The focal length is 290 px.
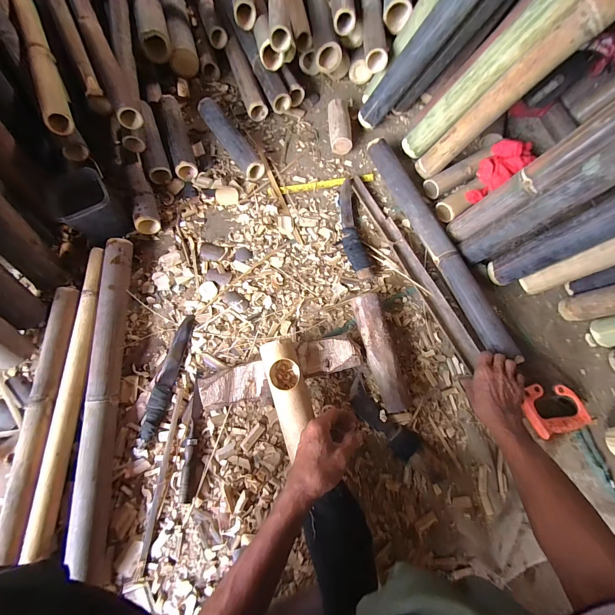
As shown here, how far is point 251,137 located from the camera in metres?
0.827

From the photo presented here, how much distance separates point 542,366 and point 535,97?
0.685 metres

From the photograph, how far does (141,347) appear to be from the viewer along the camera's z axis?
63.8cm

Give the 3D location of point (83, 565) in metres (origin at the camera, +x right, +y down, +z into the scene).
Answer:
(-0.361, 0.414, 0.467)

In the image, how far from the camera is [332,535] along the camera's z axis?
438mm

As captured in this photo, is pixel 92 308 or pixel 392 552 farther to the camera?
pixel 92 308

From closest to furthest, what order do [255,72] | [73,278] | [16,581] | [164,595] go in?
[16,581], [164,595], [73,278], [255,72]

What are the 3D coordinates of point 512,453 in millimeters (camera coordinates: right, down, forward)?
(316, 225, 449)

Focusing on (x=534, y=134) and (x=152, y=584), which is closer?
(x=152, y=584)

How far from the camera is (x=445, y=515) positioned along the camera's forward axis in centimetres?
55.8

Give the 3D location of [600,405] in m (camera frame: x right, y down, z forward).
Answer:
(0.641, 0.214, 0.636)

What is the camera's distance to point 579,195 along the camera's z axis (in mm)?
515

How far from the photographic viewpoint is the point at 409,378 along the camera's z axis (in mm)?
645

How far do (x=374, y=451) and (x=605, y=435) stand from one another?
19.14 inches

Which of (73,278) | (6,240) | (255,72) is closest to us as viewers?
(6,240)

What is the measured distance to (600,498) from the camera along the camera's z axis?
57.3 cm

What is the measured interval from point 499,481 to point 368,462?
26.1cm

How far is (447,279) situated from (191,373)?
2.027 ft

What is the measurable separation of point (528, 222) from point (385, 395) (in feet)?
1.470

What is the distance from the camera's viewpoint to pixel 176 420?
0.584m

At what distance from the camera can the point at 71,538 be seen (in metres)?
0.476

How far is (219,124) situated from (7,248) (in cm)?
54.4

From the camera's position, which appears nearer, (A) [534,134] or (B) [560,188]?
(B) [560,188]
